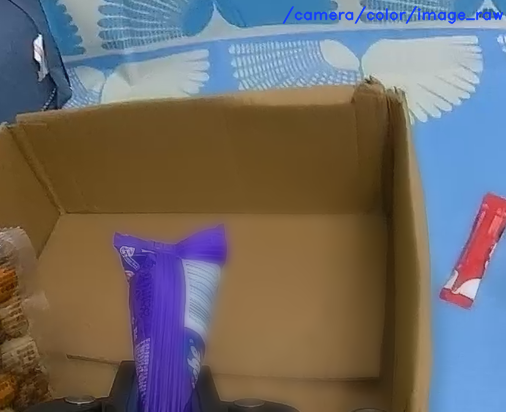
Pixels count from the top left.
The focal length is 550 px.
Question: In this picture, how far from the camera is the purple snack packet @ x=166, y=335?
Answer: 0.120 metres.

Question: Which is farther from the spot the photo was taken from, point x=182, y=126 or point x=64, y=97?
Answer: Point x=64, y=97.

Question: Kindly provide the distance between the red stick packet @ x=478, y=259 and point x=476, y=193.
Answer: 0.065 metres.

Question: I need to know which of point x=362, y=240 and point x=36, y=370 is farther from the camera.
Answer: Point x=362, y=240.

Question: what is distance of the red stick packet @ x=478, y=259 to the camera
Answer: 0.364 metres.

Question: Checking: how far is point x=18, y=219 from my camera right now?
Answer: 0.384 metres.

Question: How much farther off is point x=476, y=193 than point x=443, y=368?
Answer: 0.092 metres.

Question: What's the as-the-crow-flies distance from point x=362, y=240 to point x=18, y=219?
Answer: 0.249 metres.

